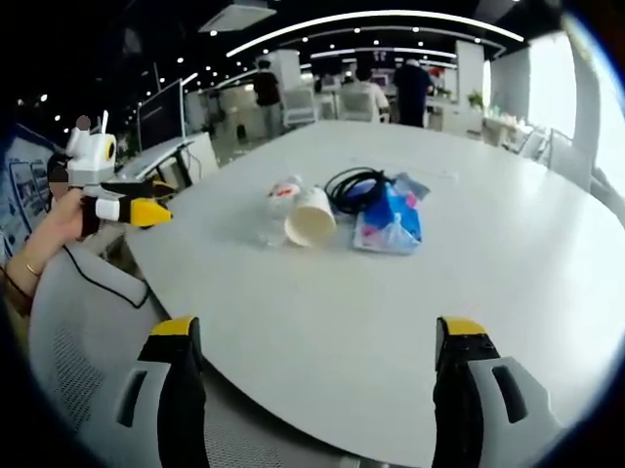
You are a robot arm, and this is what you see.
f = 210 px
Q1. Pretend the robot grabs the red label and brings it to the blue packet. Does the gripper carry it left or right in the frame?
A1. Right

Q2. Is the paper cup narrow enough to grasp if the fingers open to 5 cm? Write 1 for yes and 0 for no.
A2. 0

